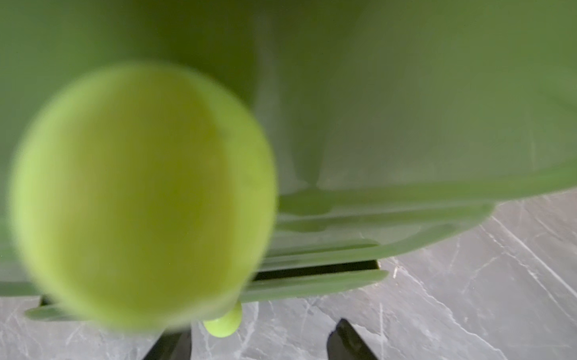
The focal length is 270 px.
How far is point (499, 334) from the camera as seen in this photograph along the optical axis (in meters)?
0.225

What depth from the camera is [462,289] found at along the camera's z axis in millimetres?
235

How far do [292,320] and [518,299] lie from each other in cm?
18.6

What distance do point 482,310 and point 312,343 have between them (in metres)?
0.140

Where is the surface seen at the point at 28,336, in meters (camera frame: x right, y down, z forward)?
(-0.179, 0.101, 0.160)

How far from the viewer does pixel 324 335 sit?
7.84 inches

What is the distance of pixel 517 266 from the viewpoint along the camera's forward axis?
0.253 meters

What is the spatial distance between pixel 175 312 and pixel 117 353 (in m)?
0.181

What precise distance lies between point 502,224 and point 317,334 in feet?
0.649

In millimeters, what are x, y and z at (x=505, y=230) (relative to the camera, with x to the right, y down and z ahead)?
(193, 43, 267)

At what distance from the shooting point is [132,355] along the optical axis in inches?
6.64

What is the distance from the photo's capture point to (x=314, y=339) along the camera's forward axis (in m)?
0.197

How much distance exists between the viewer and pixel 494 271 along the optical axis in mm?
247

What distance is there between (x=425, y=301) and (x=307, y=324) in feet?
0.317

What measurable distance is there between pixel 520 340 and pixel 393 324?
0.322 feet

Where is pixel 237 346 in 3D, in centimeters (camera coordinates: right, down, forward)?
(-3.7, 11.0, 18.4)

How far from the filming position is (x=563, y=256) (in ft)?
0.871

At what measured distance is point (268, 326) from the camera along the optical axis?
7.62 inches
